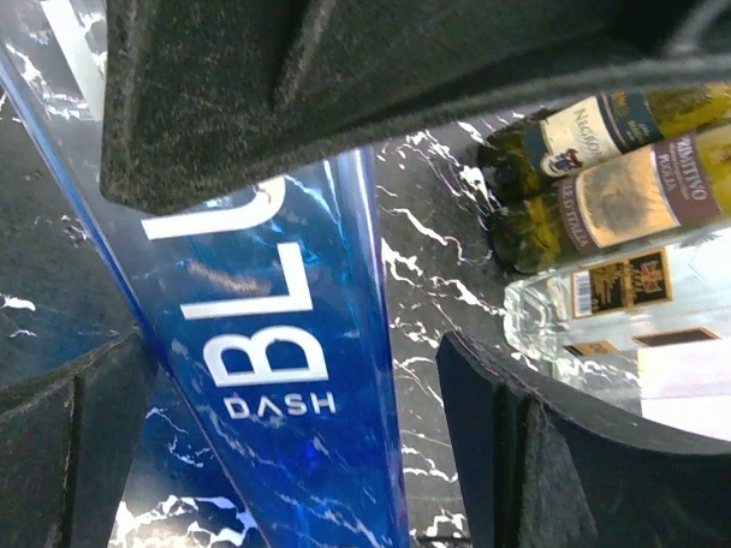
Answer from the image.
**Question:** From the camera's point of view, is the spot at (690,504) or the spot at (411,456) farther away?
[A] the spot at (411,456) [B] the spot at (690,504)
**Answer:** A

**Question:** What distance is there between the spot at (247,249) and the spot at (690,504)?
[A] 2.9 cm [B] 4.9 cm [C] 8.2 cm [D] 13.9 cm
**Answer:** C

**Question:** By how much does the camera's distance to the spot at (48,179) exceed its distance to the spot at (247,249)?
[A] 12.1 cm [B] 6.0 cm [C] 3.0 cm
**Answer:** A

